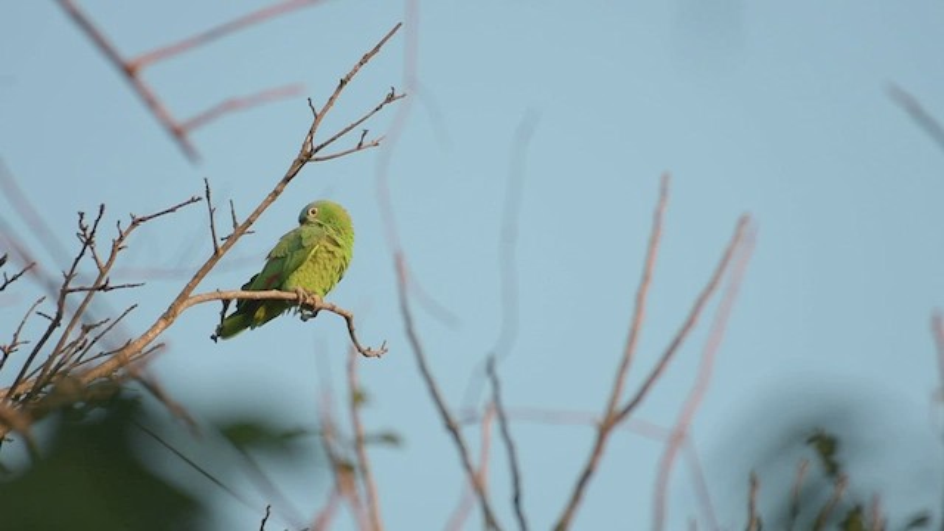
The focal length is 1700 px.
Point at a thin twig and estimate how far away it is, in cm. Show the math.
Pixel: (229, 242)
Opposite edges: (87, 381), (397, 27)
Size in the image = sqrt((397 - 87)**2 + (381 - 27)**2) = 471 px
Real size ~ 82.0 cm
Depth = focal length * real size / size in the image = 1700 * 82.0 / 471 = 296.0 cm
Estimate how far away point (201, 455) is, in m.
2.070
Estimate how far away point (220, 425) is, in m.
2.078
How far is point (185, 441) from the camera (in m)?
2.070
